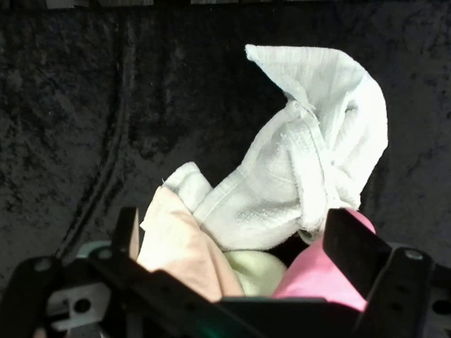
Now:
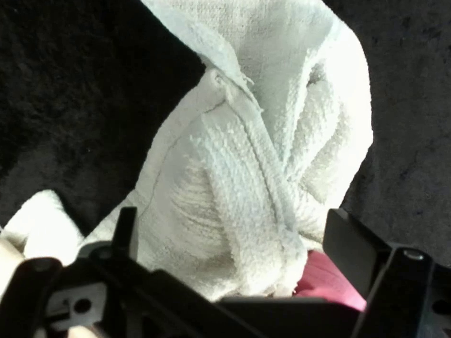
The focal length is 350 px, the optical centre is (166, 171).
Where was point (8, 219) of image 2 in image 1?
[168, 176]
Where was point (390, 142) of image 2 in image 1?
[401, 148]
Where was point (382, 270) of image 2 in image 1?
on the gripper
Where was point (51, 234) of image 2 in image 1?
[194, 185]
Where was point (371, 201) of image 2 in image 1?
[388, 185]
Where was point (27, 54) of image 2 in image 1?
[188, 87]
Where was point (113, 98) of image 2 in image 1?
[232, 113]
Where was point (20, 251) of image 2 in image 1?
[176, 193]
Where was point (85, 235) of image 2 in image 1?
[208, 190]
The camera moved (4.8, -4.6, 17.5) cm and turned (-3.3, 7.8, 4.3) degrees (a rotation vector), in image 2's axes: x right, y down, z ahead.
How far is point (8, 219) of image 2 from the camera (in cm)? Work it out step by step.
Match in image 1: (168, 176)
Lens distortion: small
Corrected for the turn = (168, 176) rotated by (3.3, -7.8, -4.3) degrees = (120, 157)
Disparity in x = 120 - 8 = 112 px
Pixels from centre = 120 - 166 = -46 px
Depth = (focal length * move right - pixels from centre * move ahead) / disparity = (350 * 4.8 - (-46) * 17.5) / 112 = (1680 - (-805)) / 112 = 2485 / 112 = 22.2 cm
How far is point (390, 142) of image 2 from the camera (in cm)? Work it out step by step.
Match in image 1: (401, 148)
Lens distortion: small
Corrected for the turn = (401, 148) rotated by (3.3, -7.8, -4.3) degrees = (336, 115)
Disparity in x = 336 - 390 = -54 px
Pixels from centre = 336 - 166 = 170 px
Depth = (focal length * move right - pixels from centre * move ahead) / disparity = (350 * 4.8 - 170 * 17.5) / (-54) = (1680 - 2975) / (-54) = -1295 / (-54) = 24.0 cm
